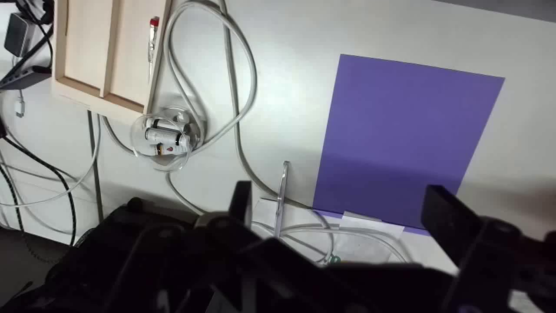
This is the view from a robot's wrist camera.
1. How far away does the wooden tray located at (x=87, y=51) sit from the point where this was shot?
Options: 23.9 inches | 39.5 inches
23.9 inches
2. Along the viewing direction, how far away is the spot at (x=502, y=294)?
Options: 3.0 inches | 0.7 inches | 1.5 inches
3.0 inches
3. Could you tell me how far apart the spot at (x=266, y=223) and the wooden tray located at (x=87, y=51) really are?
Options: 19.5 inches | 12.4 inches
19.5 inches
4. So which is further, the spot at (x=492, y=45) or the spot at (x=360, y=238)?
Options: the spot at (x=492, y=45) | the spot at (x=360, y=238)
the spot at (x=360, y=238)
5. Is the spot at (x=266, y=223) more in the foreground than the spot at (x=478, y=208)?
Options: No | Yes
No
